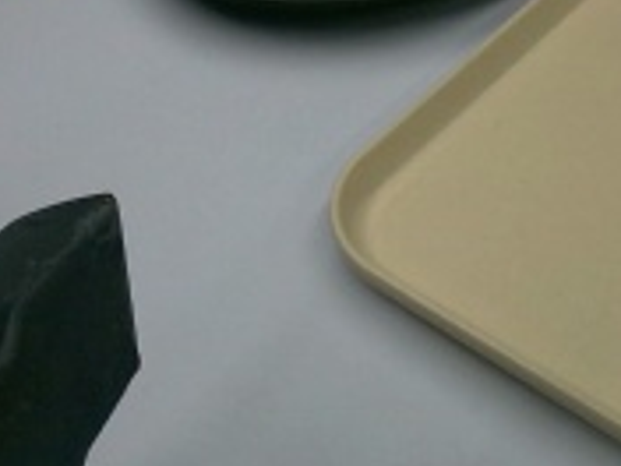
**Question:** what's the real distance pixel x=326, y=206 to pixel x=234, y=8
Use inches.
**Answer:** approximately 5.2 in

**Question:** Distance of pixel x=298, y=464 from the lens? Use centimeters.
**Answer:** approximately 19.4 cm

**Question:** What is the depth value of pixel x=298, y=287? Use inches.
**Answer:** approximately 9.2 in

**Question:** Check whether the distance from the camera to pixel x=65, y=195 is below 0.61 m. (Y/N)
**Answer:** Y

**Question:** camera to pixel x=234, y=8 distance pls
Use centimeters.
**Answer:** approximately 34.3 cm

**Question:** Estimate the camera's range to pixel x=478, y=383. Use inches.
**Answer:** approximately 7.9 in

